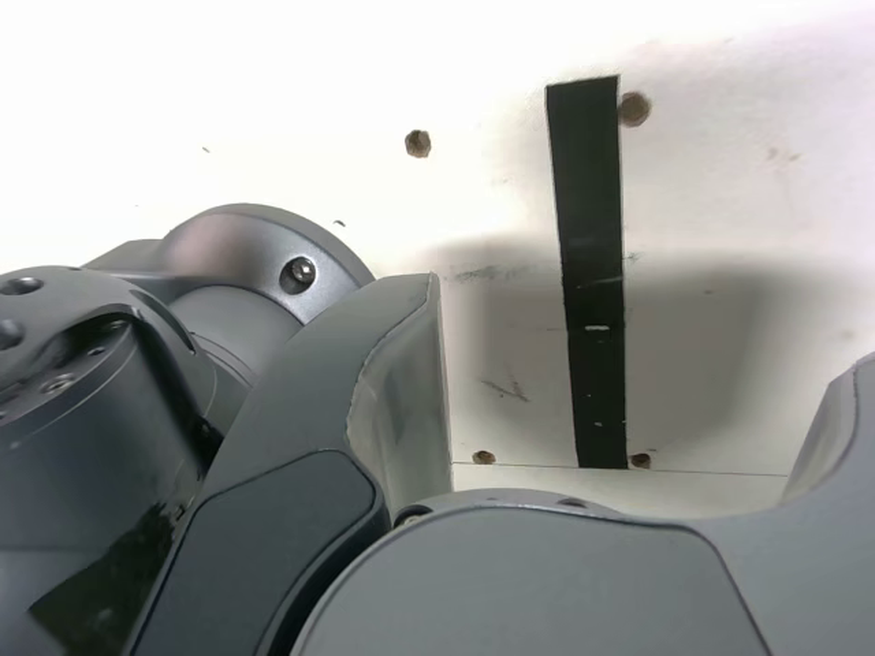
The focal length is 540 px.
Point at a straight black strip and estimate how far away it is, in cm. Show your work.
Location: (589, 272)
Edge pixels: (562, 273), (622, 271)
Apparent span = √((622 − 562)² + (273 − 271)²) = 60 px
True span ≈ 1.9 cm
Distance = focal length × true span ÷ apparent span = 540 × 1.9 ÷ 60 = 17.1 cm
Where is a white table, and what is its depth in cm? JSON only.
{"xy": [272, 84], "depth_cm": 16.9}
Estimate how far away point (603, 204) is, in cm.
16.5
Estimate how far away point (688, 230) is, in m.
0.163
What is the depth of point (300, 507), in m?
0.067
